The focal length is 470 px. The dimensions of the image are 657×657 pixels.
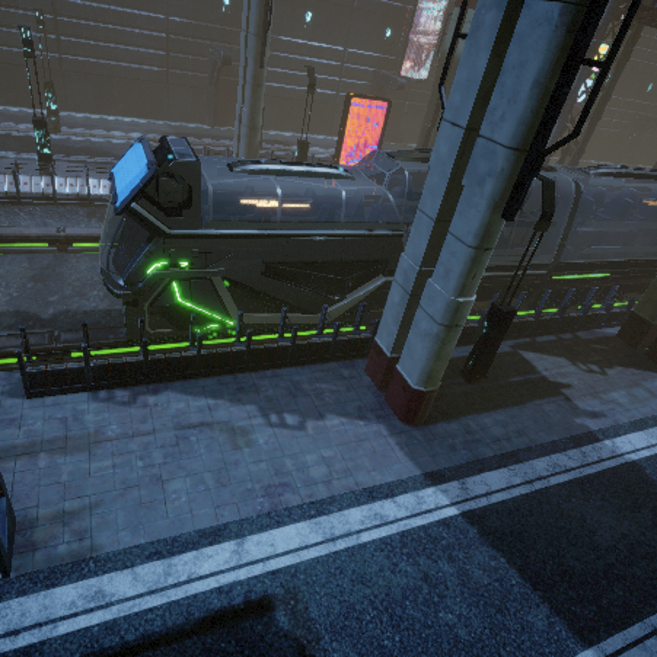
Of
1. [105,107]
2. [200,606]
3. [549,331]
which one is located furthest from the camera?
[105,107]

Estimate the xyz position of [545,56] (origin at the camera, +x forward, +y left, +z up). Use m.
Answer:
(7.09, -3.25, 4.09)

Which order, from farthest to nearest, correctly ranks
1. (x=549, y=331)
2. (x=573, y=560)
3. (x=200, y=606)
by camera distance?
1. (x=549, y=331)
2. (x=573, y=560)
3. (x=200, y=606)

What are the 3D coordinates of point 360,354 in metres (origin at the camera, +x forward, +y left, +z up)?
(13.30, -0.90, -0.75)

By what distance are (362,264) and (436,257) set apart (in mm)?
3341

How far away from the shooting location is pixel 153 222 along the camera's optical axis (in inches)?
401

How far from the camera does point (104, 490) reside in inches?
336

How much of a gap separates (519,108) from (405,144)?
3325cm

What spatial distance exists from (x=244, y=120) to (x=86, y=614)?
19.7 metres

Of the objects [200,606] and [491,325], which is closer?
[200,606]

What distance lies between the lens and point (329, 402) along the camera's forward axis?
11618 millimetres

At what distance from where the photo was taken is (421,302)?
10256 millimetres

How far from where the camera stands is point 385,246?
1317 cm

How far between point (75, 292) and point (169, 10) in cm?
2177

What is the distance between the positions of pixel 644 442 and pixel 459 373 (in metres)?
5.08

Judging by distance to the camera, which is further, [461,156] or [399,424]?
[399,424]

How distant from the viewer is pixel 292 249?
1201cm

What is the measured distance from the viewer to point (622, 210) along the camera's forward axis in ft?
58.0

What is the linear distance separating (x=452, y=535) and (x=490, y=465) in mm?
2349

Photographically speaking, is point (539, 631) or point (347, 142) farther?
point (347, 142)

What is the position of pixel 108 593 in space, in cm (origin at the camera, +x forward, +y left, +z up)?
(715, 342, -411)

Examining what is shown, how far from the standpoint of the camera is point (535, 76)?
23.8 ft

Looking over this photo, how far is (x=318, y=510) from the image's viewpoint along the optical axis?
9.06m
